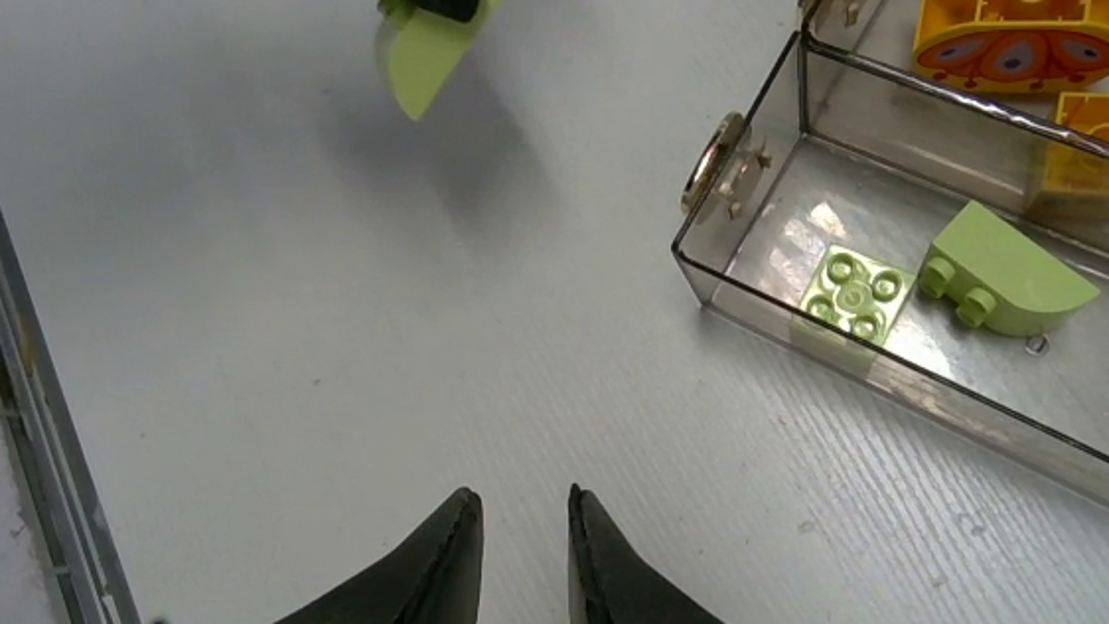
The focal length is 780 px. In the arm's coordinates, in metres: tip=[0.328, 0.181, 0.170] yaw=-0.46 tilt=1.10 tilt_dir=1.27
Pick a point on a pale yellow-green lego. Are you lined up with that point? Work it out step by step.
Pale yellow-green lego: at (423, 46)
Where the gripper would land if lowered vertically: (656, 539)
Offset right in the image ~ -0.052 m
Offset up in the image ~ 0.145 m
Image right, in the arm's axes = (cos(yaw), sin(yaw)) = (cos(-0.46), sin(-0.46)) = (0.896, -0.444)
Image up, in the arm's axes = (-sin(yaw), cos(yaw)) = (0.444, 0.896)
Move = offset right * image right + offset up * image up = -0.052 * (0.896, -0.444) + 0.145 * (0.444, 0.896) = (0.018, 0.153) m
Goal = tip + move = (0.328, 0.181) + (0.018, 0.153) = (0.346, 0.334) m
Distance to move = sqrt(0.018**2 + 0.153**2) = 0.154 m
Lined up (within 0.02 m)? 0.154 >= 0.02, so no
